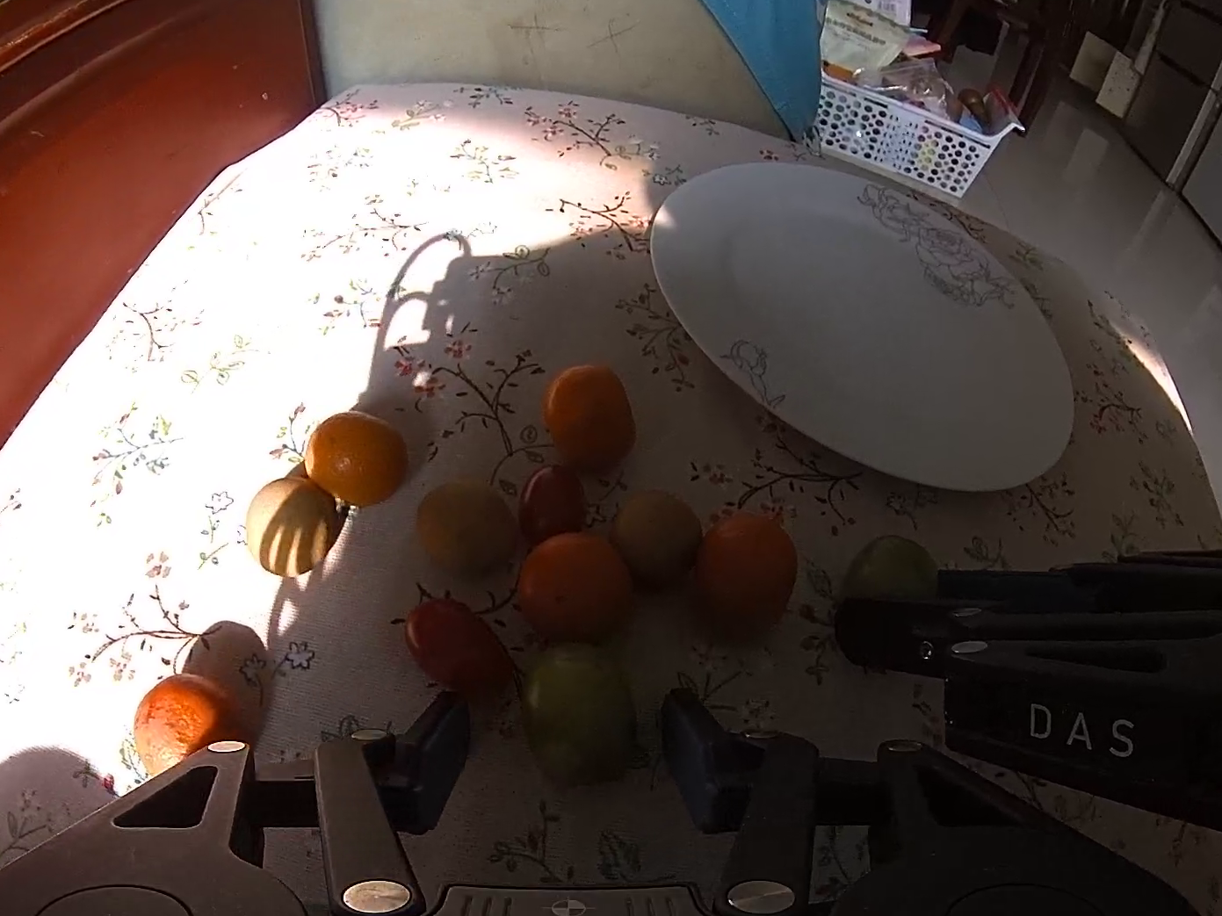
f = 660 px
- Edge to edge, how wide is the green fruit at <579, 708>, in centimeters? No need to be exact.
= 3
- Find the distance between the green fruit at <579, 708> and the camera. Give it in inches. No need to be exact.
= 6
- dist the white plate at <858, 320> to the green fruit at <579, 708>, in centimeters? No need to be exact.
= 21
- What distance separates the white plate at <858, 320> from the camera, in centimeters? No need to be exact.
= 25
